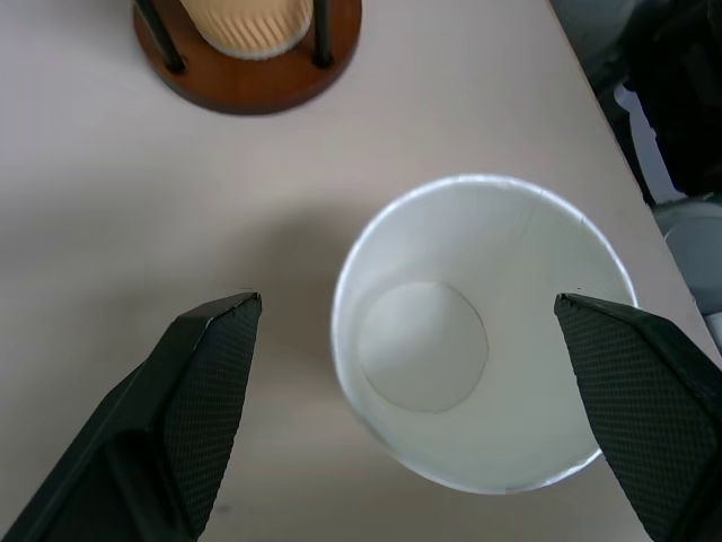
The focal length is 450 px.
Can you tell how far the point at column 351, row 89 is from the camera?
Around 21.5 cm.
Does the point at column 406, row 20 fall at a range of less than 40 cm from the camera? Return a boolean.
true
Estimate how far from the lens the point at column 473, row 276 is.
Maybe 17.5 cm.
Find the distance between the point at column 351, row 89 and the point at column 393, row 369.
Around 13.4 cm, point to point.
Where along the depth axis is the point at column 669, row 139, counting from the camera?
Its depth is about 35.6 cm.
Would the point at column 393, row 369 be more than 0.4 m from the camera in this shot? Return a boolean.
false
